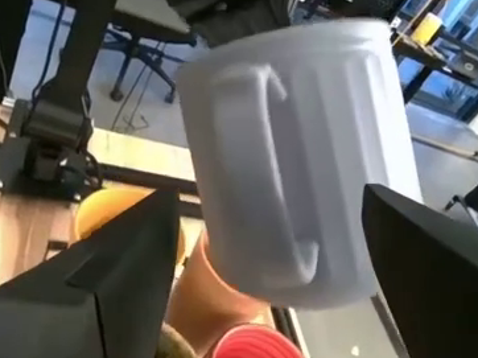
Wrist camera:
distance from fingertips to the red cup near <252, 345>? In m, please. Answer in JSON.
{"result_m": 0.253}

